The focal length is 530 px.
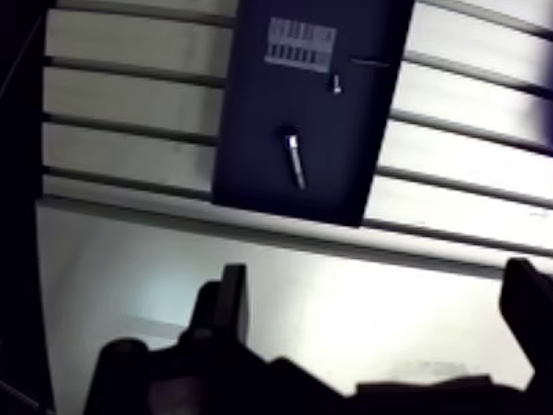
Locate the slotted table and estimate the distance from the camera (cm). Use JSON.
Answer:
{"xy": [117, 102], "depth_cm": 42.2}

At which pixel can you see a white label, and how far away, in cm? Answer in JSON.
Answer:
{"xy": [304, 43], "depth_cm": 39.4}

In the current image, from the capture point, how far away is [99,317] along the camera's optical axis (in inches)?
19.53

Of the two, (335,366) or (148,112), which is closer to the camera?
(148,112)

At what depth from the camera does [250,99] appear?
1.355ft

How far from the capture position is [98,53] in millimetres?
404

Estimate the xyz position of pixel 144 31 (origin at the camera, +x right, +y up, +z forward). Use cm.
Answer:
(-10.6, 14.1, 39.7)

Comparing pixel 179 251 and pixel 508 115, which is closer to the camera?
pixel 508 115

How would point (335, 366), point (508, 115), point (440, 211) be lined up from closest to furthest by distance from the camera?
1. point (508, 115)
2. point (440, 211)
3. point (335, 366)

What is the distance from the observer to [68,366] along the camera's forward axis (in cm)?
52.7

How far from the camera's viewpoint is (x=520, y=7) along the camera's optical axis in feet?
1.245

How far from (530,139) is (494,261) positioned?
12.5 centimetres

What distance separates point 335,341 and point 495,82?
285 mm

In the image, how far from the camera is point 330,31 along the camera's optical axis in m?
0.389

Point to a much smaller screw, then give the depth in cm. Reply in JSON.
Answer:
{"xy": [337, 83], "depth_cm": 40.1}

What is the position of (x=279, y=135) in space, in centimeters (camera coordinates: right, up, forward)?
(0.2, 5.8, 42.6)

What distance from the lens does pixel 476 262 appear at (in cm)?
47.9

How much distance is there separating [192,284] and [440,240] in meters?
0.231

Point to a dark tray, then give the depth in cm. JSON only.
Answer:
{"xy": [254, 128], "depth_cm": 42.4}

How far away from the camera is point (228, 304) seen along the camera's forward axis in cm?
13.9

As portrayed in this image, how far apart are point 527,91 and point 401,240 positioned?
0.176 metres

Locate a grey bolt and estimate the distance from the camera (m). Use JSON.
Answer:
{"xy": [295, 156], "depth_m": 0.422}
